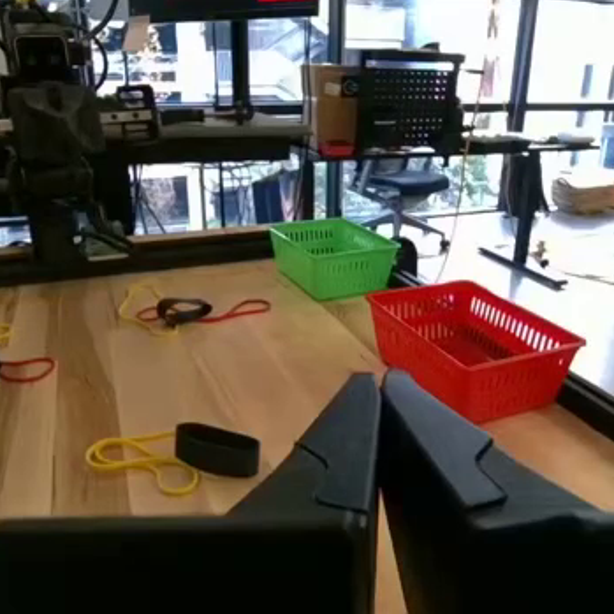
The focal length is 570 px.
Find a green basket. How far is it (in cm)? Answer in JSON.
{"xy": [336, 259], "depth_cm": 61.7}
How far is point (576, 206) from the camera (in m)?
4.557
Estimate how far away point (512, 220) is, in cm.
402.7
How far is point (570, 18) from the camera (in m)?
4.395
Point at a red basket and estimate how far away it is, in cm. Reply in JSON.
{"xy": [491, 382], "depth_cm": 39.1}
